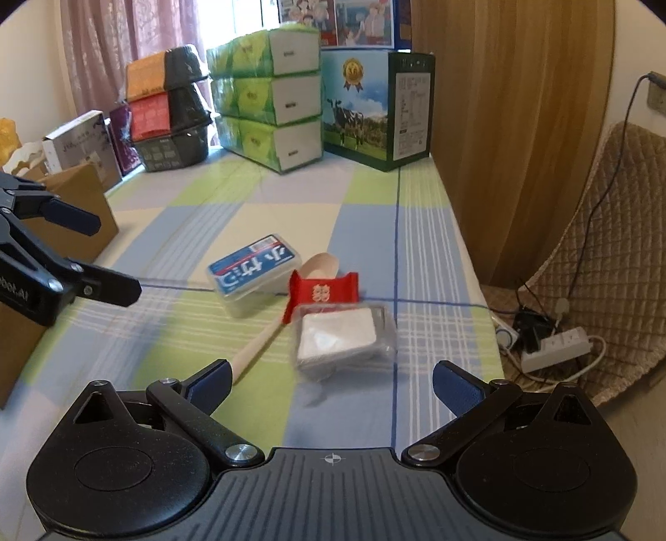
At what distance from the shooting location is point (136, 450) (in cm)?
4.9

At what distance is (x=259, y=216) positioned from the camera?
403 millimetres

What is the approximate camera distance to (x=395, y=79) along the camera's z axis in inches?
14.80

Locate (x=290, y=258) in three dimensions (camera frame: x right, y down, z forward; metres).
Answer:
(-0.038, -0.027, 0.288)

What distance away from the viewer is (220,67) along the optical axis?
0.456 m

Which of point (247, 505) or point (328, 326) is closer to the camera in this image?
point (247, 505)

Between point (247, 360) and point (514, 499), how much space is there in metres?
0.229

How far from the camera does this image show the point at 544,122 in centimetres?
48.9

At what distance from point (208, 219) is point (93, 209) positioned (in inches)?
7.30

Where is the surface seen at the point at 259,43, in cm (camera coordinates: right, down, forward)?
(-10.9, -36.6, 35.0)

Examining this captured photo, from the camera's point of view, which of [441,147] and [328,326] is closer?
[328,326]

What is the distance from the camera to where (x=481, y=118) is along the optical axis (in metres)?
0.527

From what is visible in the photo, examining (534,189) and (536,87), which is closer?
(536,87)

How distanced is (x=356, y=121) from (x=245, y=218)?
0.248 m

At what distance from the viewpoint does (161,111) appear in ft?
1.544

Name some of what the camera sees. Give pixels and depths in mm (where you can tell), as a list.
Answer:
- cream plastic spoon (267, 333): 263 mm
- cardboard box (82, 186): 311 mm
- blue-labelled clear plastic box (255, 278)
- milk carton box (375, 108): 419 mm
- power strip (554, 348): 492 mm
- red snack packet (324, 291): 263 mm

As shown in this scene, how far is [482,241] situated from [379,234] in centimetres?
51.7

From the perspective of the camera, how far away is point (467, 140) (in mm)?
570
